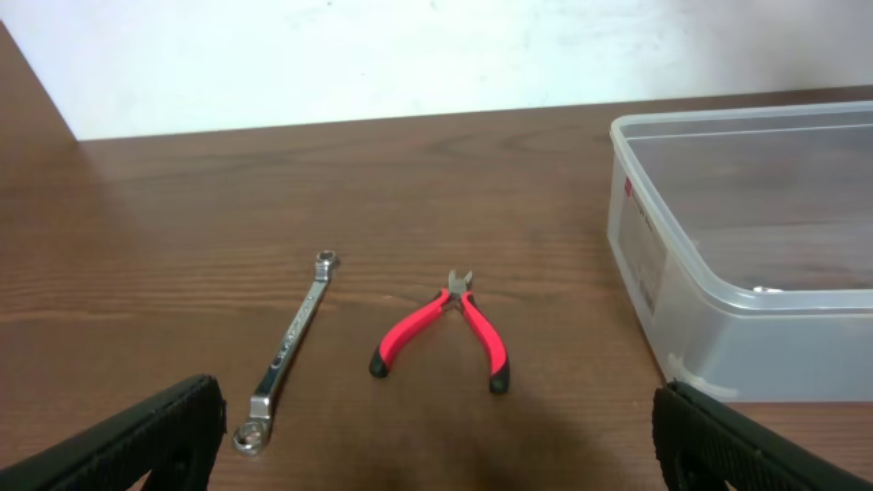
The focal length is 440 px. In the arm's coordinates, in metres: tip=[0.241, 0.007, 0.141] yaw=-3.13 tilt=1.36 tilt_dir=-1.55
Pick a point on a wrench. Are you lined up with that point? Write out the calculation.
Wrench: pixel (289, 348)
Going straight down, the gripper lands: below the image
Offset right in the image: about -0.112 m
Offset up in the image: about 0.139 m
Image right, in the arm's axes = (cos(yaw), sin(yaw)) = (cos(-3.13), sin(-3.13)) = (-1.000, -0.012)
Image up, in the arm's axes = (-sin(yaw), cos(yaw)) = (0.012, -1.000)
Move = offset right * image right + offset up * image up = -0.112 * (-1.000, -0.012) + 0.139 * (0.012, -1.000) = (0.114, -0.138) m
Target = tip + move = (0.241, 0.007) + (0.114, -0.138) = (0.355, -0.131) m
Distance to move = sqrt(0.114^2 + (-0.138)^2) = 0.179 m
Lined up (within 0.02 m)? 0.179 >= 0.02, so no
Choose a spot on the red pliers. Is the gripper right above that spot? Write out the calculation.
Red pliers: pixel (484, 330)
Going straight down, the gripper lands: below the image
Offset right in the image: about 0.020 m
Offset up in the image: about 0.139 m
Image right, in the arm's axes = (cos(yaw), sin(yaw)) = (cos(-3.13), sin(-3.13)) = (-1.000, -0.012)
Image up, in the arm's axes = (-sin(yaw), cos(yaw)) = (0.012, -1.000)
Move = offset right * image right + offset up * image up = 0.020 * (-1.000, -0.012) + 0.139 * (0.012, -1.000) = (-0.018, -0.139) m
Target = tip + move = (0.241, 0.007) + (-0.018, -0.139) = (0.223, -0.132) m
Distance to move = sqrt((-0.018)^2 + (-0.139)^2) = 0.140 m
Lined up (within 0.02 m)? 0.140 >= 0.02, so no
